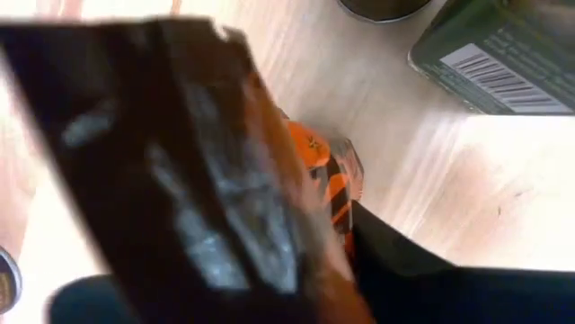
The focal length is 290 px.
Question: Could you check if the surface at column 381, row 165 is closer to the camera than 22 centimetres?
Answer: yes

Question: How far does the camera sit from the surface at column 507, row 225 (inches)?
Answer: 4.9 inches

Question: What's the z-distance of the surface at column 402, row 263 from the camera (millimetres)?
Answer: 62 millimetres

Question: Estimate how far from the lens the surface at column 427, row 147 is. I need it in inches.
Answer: 4.8 inches

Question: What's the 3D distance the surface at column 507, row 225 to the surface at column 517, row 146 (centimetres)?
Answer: 3.4 centimetres

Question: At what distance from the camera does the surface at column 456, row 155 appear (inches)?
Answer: 4.8 inches

